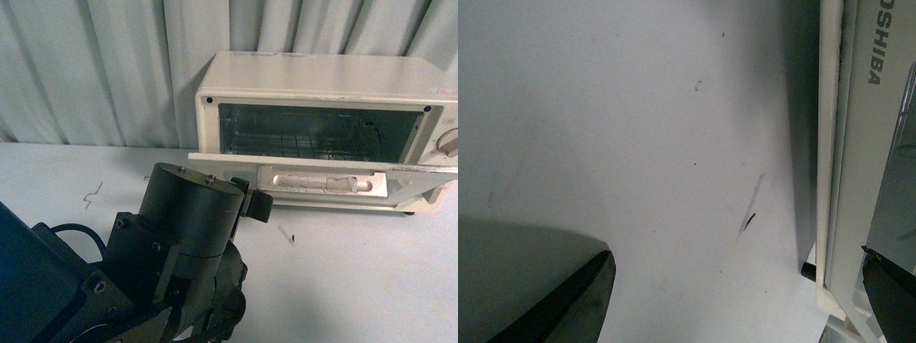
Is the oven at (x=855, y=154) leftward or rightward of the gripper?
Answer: From what I can see, right.
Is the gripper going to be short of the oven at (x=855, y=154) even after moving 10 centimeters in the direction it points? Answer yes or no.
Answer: no
